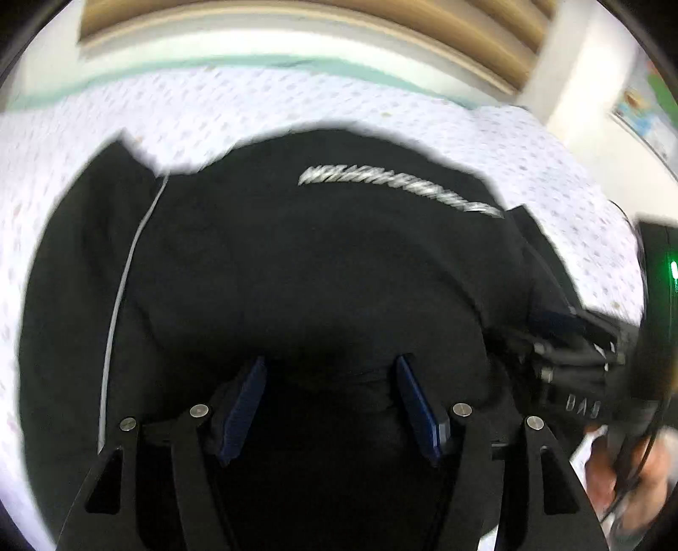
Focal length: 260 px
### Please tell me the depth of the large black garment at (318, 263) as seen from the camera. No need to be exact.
129 mm

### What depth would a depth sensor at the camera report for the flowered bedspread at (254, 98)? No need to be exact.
366 mm

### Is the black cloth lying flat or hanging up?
The black cloth is lying spread out on the bed.

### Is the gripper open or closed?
The gripper is open.

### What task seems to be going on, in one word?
Folding

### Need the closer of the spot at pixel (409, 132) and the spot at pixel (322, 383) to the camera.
The spot at pixel (322, 383)

